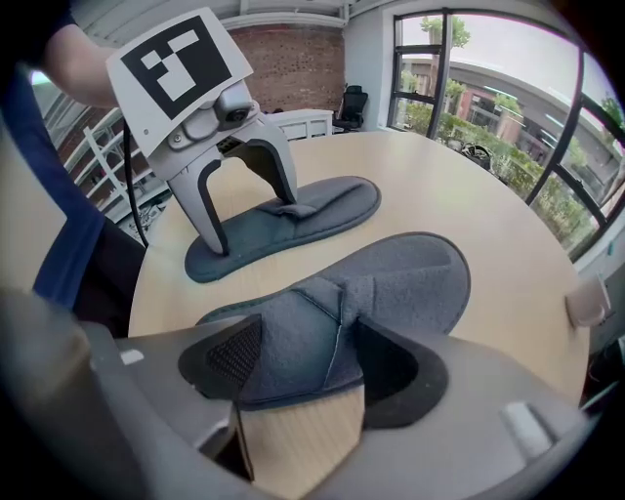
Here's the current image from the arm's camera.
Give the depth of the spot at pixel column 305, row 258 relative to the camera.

About 0.142 m

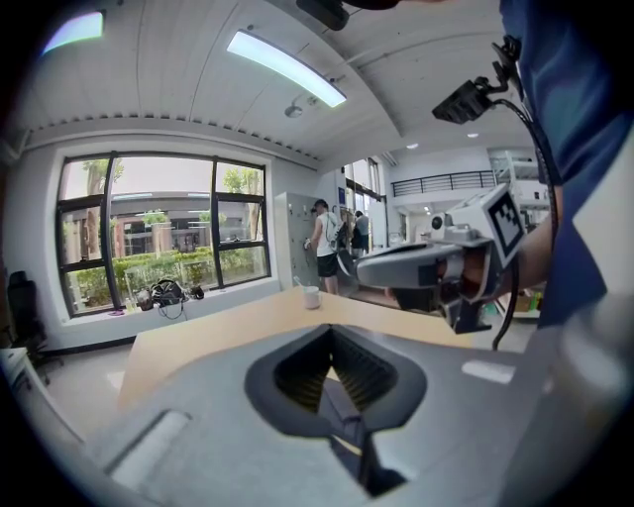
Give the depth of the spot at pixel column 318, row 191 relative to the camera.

About 3.267 m

